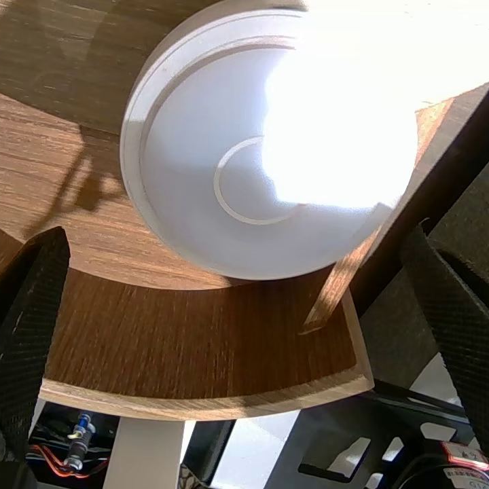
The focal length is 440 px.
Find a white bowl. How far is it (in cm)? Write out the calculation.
Location: (269, 148)
Edges: (166, 243), (335, 65)
Size in the image = √((335 - 166)² + (243 - 65)²) = 245 px
True size ≈ 6.6 cm
Depth = focal length × true size / size in the image = 440 × 6.6 / 245 = 11.9 cm
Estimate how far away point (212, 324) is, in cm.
32.1
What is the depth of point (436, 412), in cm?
38.8
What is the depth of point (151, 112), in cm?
11.2
